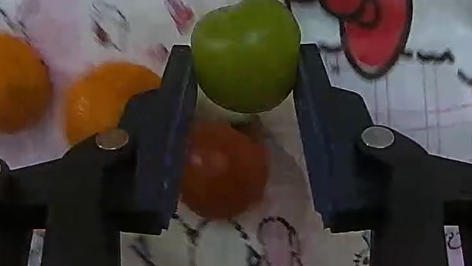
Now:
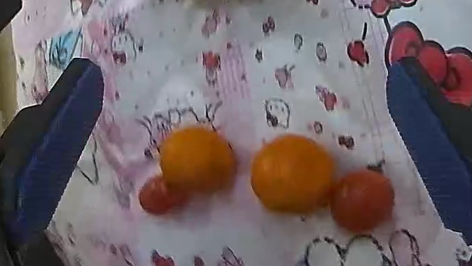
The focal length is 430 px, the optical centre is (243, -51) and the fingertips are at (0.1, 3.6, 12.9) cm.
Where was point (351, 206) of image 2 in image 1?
[206, 176]
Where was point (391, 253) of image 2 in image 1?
[261, 246]
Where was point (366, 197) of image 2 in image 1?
[229, 167]
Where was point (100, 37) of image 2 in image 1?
out of view
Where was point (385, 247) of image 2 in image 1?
[252, 236]
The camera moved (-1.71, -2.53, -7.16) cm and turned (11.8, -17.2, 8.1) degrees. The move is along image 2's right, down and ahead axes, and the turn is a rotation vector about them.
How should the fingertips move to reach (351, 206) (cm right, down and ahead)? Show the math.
In image 1: (206, 176)
Lens distortion: too large to triangulate
Depth by eye ≈ 17.5 cm
Right of the camera ≈ 5.2 cm
Down from the camera ≈ 12.3 cm
From the fingertips = (right, down, depth) - fingertips = (5.2, 12.3, 17.5) - (0.1, 3.6, 12.9) = (5.1, 8.7, 4.6) cm
Between the fingers? no
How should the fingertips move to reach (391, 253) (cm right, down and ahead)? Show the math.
In image 1: (261, 246)
Lens distortion: too large to triangulate
Depth by eye ≈ 16.9 cm
Right of the camera ≈ 7.6 cm
Down from the camera ≈ 15.5 cm
From the fingertips = (right, down, depth) - fingertips = (7.6, 15.5, 16.9) - (0.1, 3.6, 12.9) = (7.5, 11.9, 4.0) cm
Between the fingers? no
